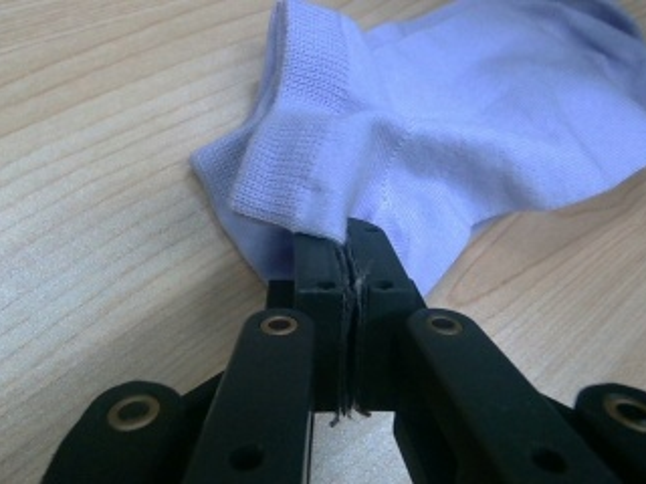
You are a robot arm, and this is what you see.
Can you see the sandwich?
No
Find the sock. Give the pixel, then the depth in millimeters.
<513, 111>, 148 millimetres
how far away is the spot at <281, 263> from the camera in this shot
101 millimetres
